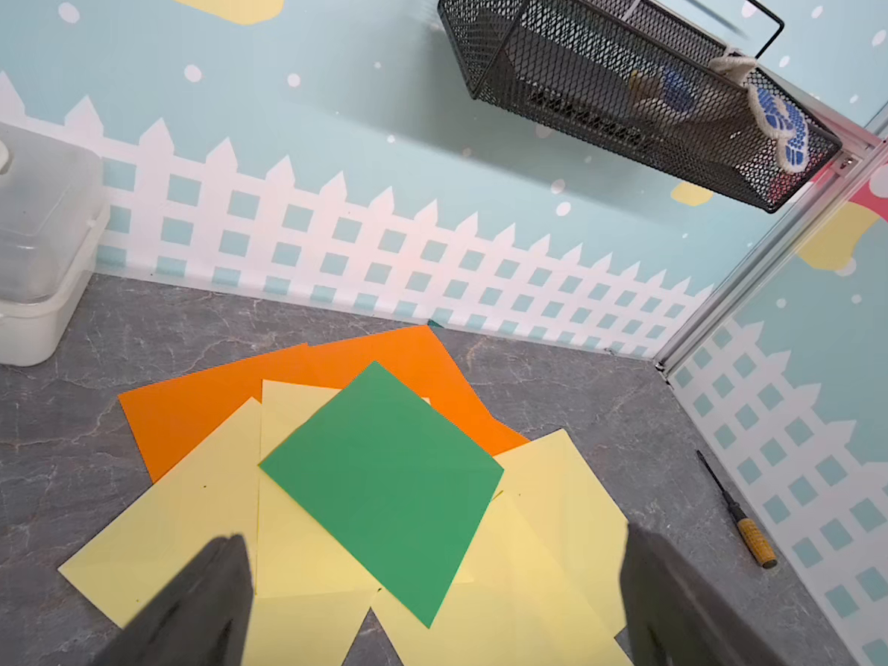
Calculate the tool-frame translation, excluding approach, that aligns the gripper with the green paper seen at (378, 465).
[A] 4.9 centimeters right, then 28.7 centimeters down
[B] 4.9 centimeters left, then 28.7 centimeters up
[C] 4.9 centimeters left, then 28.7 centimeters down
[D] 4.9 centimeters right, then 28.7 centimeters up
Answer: [C]
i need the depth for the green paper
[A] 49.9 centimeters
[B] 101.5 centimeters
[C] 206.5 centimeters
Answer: [A]
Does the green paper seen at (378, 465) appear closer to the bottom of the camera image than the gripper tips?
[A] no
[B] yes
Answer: [A]
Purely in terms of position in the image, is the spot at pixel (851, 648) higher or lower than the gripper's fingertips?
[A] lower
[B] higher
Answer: [A]
